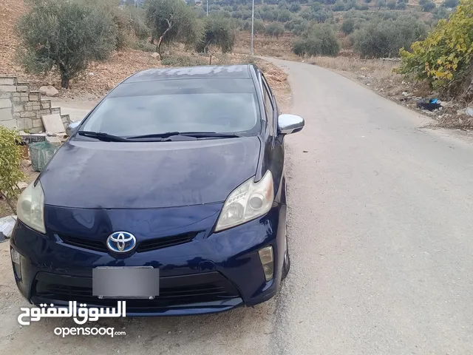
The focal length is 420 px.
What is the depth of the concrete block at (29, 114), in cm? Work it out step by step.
Endpoints: (20, 114), (36, 114)
Physical size ~ 32.0 cm
Size in the image = 36 - 20 = 16 px
Depth = focal length * physical size / size in the image = 420 * 32.0 / 16 = 840.0 cm
